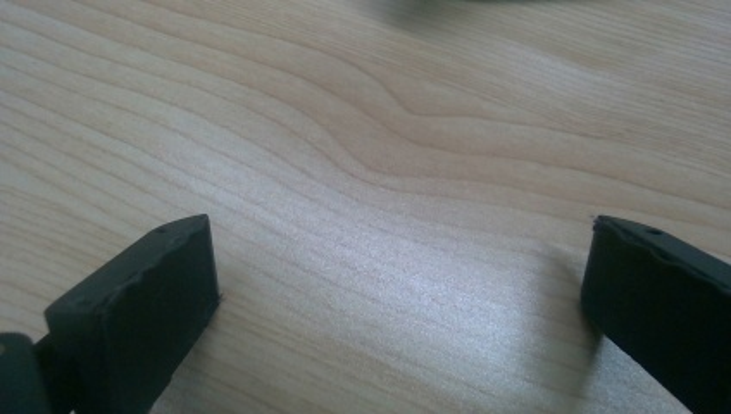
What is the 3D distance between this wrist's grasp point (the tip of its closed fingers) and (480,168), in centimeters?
3.2

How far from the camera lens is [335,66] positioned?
0.427 ft

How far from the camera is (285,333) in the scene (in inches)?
3.69

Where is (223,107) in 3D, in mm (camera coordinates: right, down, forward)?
(-47, -32, 123)

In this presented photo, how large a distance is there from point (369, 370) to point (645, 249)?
0.063m

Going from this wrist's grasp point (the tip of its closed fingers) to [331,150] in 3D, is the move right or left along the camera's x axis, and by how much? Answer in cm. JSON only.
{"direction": "left", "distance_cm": 1.9}

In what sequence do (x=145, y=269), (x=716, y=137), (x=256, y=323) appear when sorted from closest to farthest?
(x=145, y=269)
(x=256, y=323)
(x=716, y=137)

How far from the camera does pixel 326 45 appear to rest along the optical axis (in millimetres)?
135

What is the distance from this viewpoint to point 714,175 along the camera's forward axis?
11.2 cm

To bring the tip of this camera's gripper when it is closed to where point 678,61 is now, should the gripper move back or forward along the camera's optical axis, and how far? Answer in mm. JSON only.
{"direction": "forward", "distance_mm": 18}

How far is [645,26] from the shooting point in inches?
5.44

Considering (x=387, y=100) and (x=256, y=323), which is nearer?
(x=256, y=323)

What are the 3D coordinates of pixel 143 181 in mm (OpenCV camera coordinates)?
(-66, -7, 111)

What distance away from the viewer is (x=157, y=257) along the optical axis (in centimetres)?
6.4

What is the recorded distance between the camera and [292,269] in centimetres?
10.0

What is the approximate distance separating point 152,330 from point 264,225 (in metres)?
0.046

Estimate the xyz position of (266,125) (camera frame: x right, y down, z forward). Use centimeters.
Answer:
(-3.2, -2.6, 12.0)

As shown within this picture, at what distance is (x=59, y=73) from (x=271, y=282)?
110 mm

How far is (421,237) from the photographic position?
104mm

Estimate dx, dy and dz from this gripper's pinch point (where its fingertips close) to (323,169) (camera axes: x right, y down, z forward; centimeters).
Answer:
(-2.1, -1.8, 0.0)

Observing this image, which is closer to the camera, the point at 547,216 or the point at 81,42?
the point at 547,216

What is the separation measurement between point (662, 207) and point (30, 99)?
0.202 metres

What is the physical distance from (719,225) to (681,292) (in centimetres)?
6.5

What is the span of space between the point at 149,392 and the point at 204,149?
7.4cm

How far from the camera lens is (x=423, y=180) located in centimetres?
11.1

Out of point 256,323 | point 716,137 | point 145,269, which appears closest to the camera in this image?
point 145,269

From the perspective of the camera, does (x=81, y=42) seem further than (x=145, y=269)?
Yes
